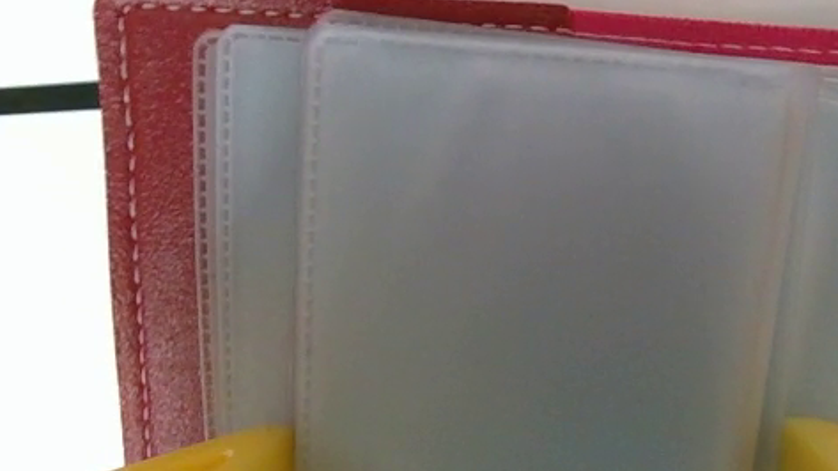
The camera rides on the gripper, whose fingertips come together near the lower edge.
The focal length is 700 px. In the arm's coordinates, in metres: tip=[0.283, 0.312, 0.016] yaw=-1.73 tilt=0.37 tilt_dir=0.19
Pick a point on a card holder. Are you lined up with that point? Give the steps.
Card holder: at (151, 231)
Where the gripper would land: (534, 460)
Gap right in the picture ≈ -0.051 m
Gap up in the picture ≈ 0.031 m
Picture right, in the arm's axes = (cos(yaw), sin(yaw)) = (cos(-1.73), sin(-1.73)) = (-0.159, -0.987)
Picture up, in the arm's axes = (-sin(yaw), cos(yaw)) = (0.987, -0.159)
Move = gap right * picture right + gap up * picture up = -0.051 * (-0.159, -0.987) + 0.031 * (0.987, -0.159) = (0.039, 0.045) m
Goal = tip + move = (0.283, 0.312) + (0.039, 0.045) = (0.322, 0.357) m
Distance to move = sqrt(0.039^2 + 0.045^2) = 0.060 m
Lined up (within 0.02 m)? 0.060 >= 0.02, so no
